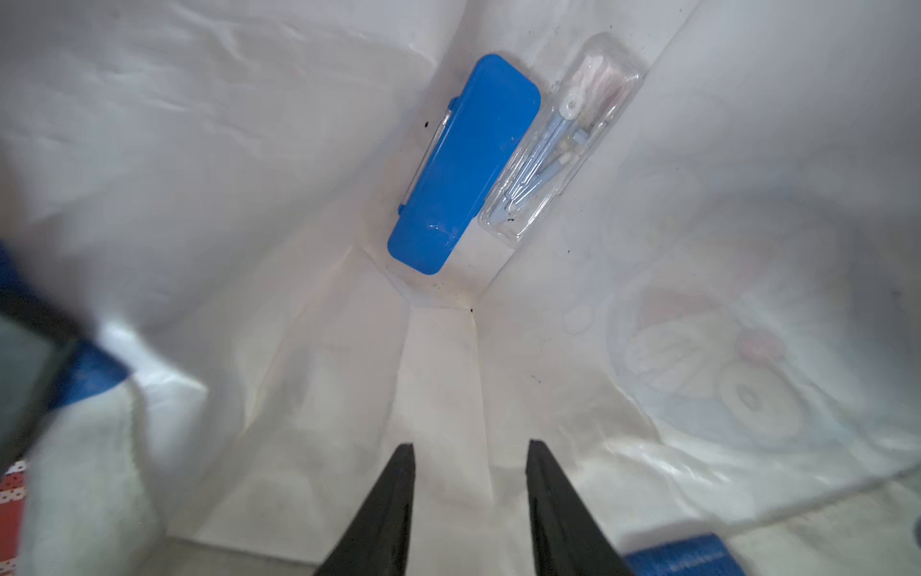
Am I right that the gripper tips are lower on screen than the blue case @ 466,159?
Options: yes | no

yes

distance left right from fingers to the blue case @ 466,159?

Right 0.3 centimetres

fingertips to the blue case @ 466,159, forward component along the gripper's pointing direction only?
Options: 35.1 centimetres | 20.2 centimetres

20.2 centimetres

